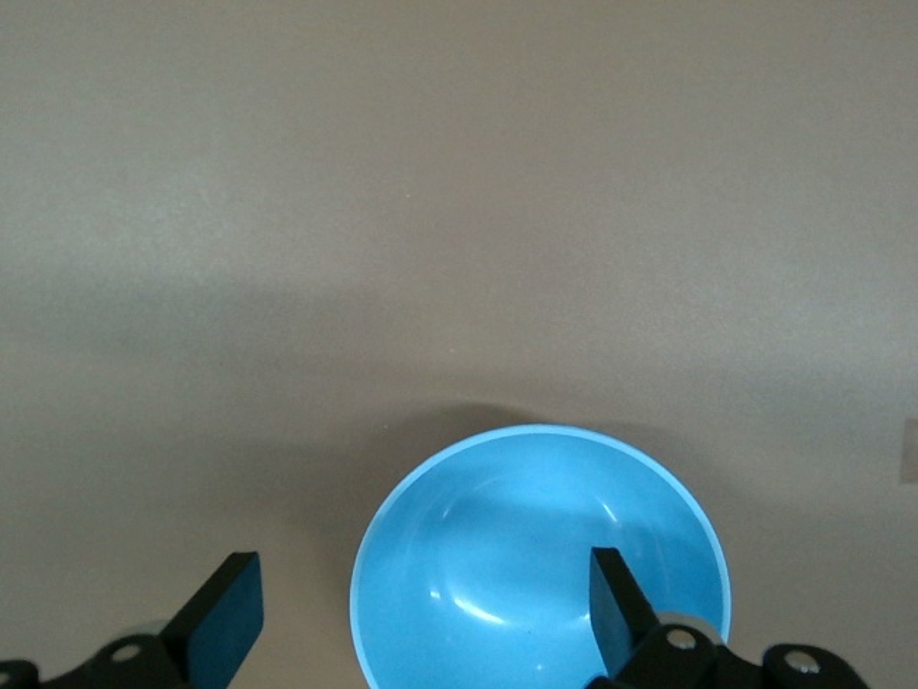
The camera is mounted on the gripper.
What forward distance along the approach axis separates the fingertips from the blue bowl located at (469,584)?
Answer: 7.5cm along the approach axis.
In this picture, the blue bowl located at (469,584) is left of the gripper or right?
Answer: I'd say right.
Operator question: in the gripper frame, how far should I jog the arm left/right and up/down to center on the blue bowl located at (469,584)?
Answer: It's 1.3cm to the right and 4.7cm down in the gripper's frame.
